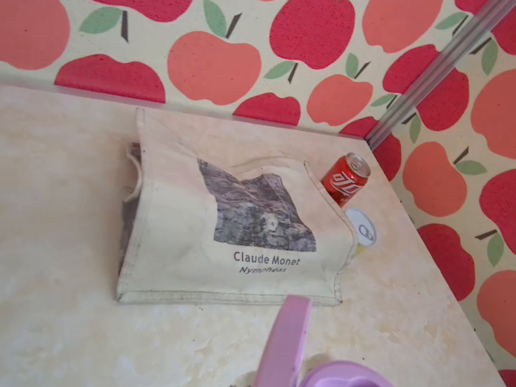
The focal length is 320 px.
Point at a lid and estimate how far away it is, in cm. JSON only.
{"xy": [364, 227], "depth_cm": 58.3}
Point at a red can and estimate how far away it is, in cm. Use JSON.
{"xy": [345, 178], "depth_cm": 57.0}
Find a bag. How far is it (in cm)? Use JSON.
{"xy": [231, 233], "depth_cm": 41.8}
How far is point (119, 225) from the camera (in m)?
0.435
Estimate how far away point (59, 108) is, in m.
0.489
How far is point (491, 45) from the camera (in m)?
0.711
